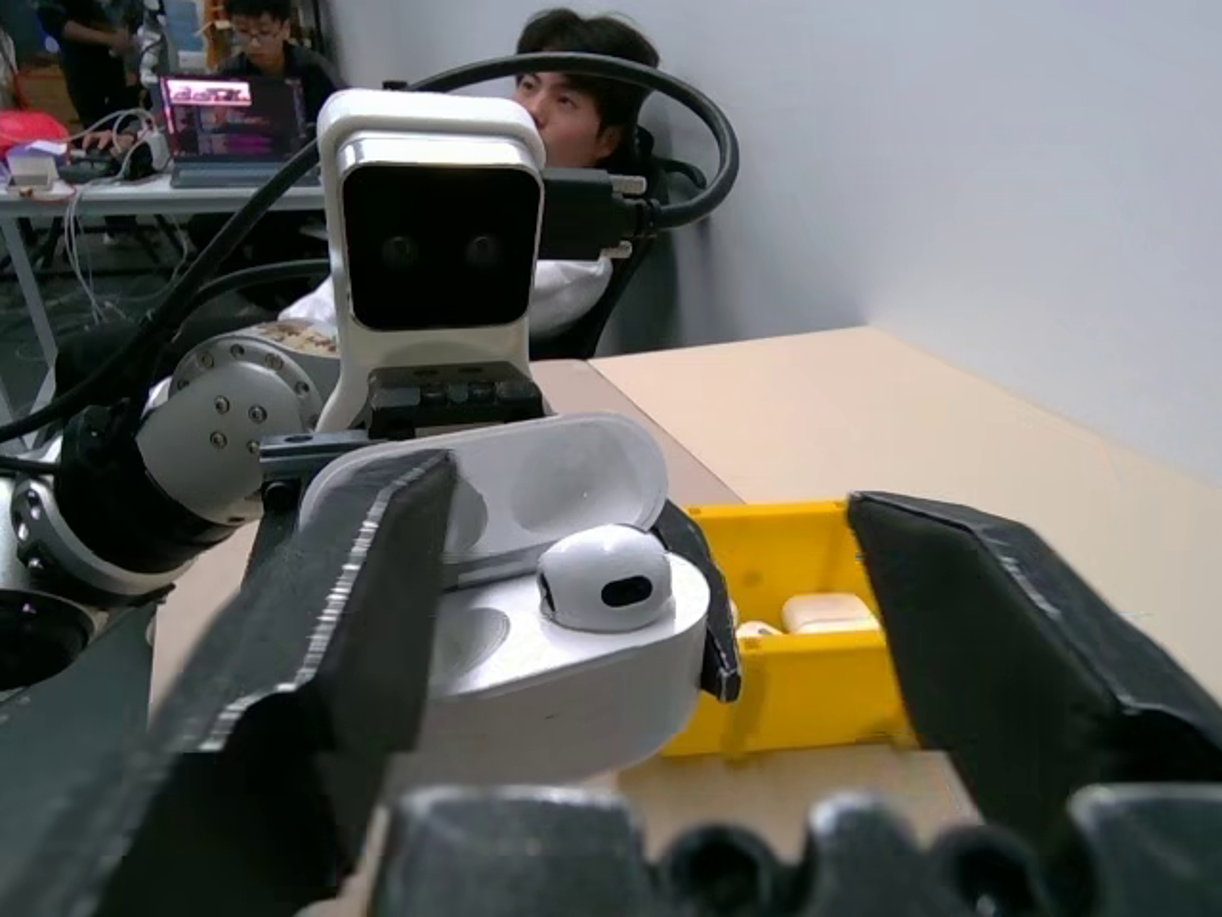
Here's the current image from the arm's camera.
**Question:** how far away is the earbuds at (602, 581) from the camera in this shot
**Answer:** 10.4 cm.

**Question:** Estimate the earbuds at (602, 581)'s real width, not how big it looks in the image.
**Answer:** 1.8 cm.

